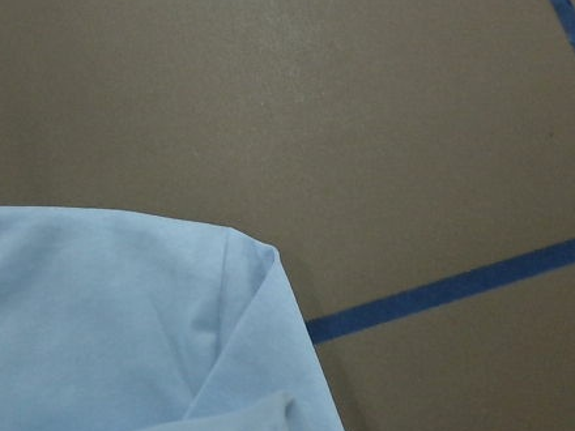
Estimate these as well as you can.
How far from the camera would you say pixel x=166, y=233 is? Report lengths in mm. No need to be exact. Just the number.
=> 256
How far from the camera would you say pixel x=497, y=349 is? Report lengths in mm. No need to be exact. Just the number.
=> 258
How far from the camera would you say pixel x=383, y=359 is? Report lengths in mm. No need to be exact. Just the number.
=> 253
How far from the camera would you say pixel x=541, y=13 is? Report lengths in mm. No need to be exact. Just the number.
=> 301
